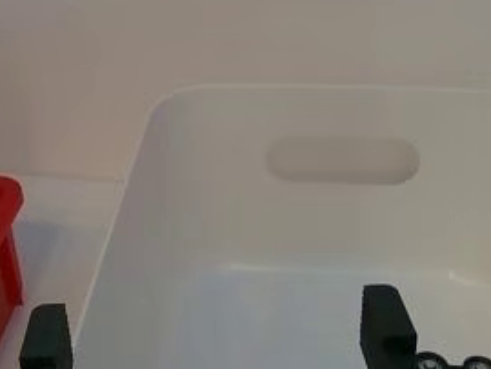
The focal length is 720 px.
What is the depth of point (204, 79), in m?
0.440
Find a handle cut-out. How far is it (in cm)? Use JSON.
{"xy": [344, 160], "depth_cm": 37.1}
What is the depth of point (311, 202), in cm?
38.4
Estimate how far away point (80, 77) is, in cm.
45.4
